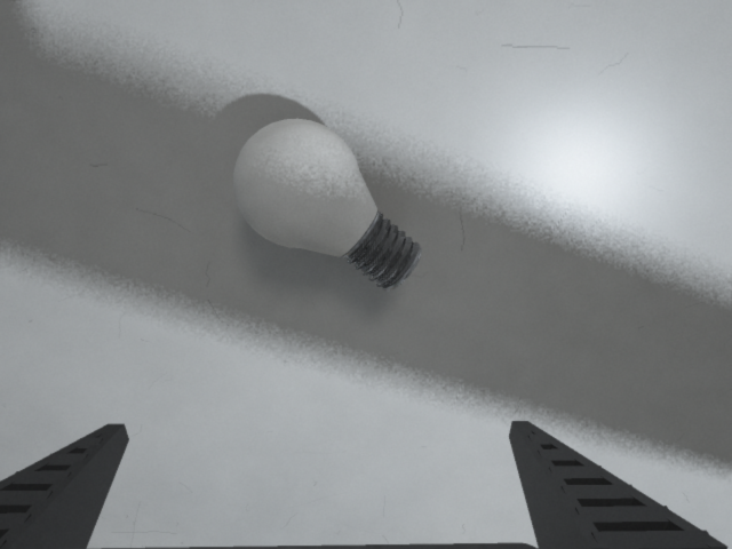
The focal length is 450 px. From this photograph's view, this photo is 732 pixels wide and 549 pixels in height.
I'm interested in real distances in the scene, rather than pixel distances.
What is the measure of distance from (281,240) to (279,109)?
0.061m

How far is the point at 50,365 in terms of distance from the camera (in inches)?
10.13

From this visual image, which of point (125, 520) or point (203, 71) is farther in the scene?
point (125, 520)

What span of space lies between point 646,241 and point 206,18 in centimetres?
21.7

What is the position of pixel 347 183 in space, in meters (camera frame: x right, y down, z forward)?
(-0.007, -0.033, 0.167)

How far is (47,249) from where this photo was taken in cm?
22.5

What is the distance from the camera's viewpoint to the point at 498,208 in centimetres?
21.0

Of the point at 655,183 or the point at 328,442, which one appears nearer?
the point at 655,183

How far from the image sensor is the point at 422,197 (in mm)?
208

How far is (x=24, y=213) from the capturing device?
217 mm

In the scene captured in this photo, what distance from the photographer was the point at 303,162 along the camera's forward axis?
6.19 inches

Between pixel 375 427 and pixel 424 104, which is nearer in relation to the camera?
pixel 424 104

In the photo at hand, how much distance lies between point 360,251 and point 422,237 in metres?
0.046

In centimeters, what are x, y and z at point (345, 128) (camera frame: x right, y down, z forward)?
(-0.9, -6.3, 19.6)

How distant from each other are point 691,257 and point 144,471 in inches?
13.29

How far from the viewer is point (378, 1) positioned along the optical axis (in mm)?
175

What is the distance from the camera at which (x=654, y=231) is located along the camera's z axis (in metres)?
0.212

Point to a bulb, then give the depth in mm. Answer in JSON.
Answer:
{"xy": [318, 200], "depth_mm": 161}
